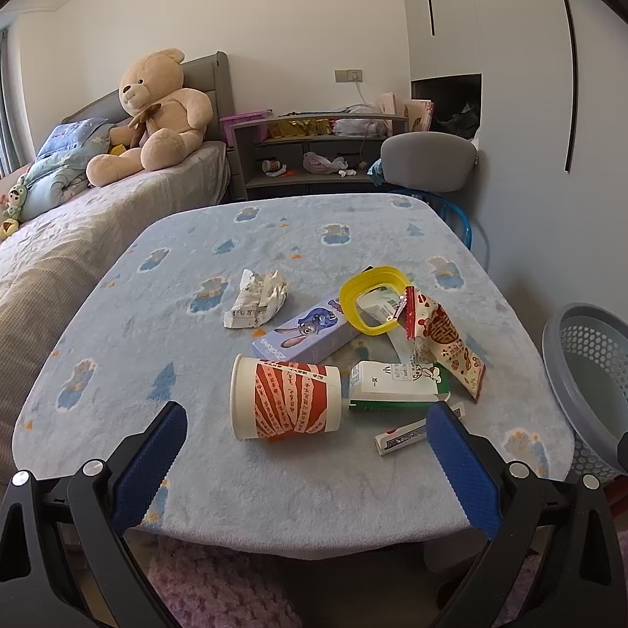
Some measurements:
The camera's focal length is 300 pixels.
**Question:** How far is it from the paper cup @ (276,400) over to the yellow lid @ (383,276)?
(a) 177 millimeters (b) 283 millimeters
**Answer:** (a)

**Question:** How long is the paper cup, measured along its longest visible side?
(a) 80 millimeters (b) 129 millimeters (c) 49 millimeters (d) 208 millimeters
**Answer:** (a)

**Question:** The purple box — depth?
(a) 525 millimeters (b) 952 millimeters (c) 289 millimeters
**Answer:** (c)

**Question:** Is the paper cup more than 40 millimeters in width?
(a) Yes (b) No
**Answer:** (a)

